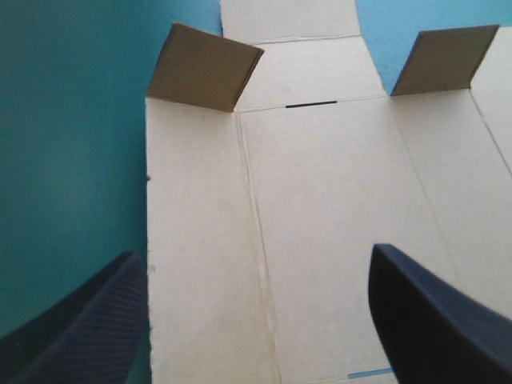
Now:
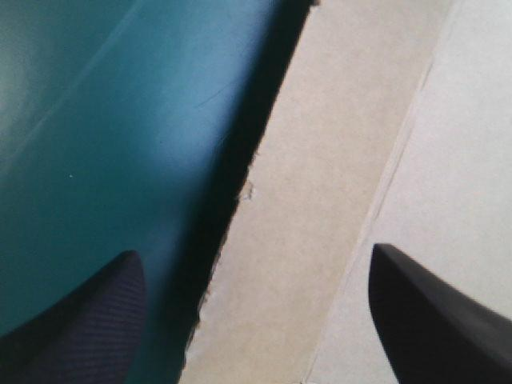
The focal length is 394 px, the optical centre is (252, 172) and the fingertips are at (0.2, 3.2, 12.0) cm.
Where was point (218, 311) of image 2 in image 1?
[163, 337]
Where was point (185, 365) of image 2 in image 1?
[152, 372]
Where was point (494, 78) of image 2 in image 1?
[287, 155]
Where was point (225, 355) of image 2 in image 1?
[183, 364]
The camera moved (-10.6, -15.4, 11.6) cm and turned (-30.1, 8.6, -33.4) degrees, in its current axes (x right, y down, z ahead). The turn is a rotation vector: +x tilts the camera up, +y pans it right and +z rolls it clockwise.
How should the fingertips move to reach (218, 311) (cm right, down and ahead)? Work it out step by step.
Same point in image 1: (163, 337)
Lens distortion: small
Corrected for the turn = (163, 337) rotated by (30.1, -8.6, 33.4) degrees = (86, 40)
Parallax in y = 40 - 311 = -271 px
Pixels from centre = 40 - 172 = -132 px
Depth = (focal length * move down - pixels from centre * move ahead) / parallax = (394 * (-15.4) - (-132) * 11.6) / (-271) = (-6067.6 - (-1531.2)) / (-271) = -4536.4 / (-271) = 16.7 cm
Right of the camera = (x - centre x) * depth / focal length = (218 - 252) * 16.7 / 394 = -1.4 cm
Down from the camera = (y - centre y) * depth / focal length = (311 - 172) * 16.7 / 394 = 5.9 cm
Offset = (right, down, depth) - fingertips = (-1.4, 5.9, 16.7) - (0.2, 3.2, 12.0) = (-1.6, 2.7, 4.7) cm
Would closing now pinch that exact spot? no
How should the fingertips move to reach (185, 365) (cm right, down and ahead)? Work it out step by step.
Same point in image 1: (152, 372)
Lens distortion: small
Corrected for the turn = (152, 372) rotated by (30.1, -8.6, 33.4) degrees = (62, 64)
Parallax in y = 64 - 365 = -301 px
Pixels from centre = 64 - 172 = -108 px
Depth = (focal length * move down - pixels from centre * move ahead) / parallax = (394 * (-15.4) - (-108) * 11.6) / (-301) = (-6067.6 - (-1252.8)) / (-301) = -4814.8 / (-301) = 16.0 cm
Right of the camera = (x - centre x) * depth / focal length = (185 - 252) * 16.0 / 394 = -2.7 cm
Down from the camera = (y - centre y) * depth / focal length = (365 - 172) * 16.0 / 394 = 7.8 cm
Offset = (right, down, depth) - fingertips = (-2.7, 7.8, 16.0) - (0.2, 3.2, 12.0) = (-2.9, 4.6, 4.0) cm
Would closing now pinch that exact spot? no
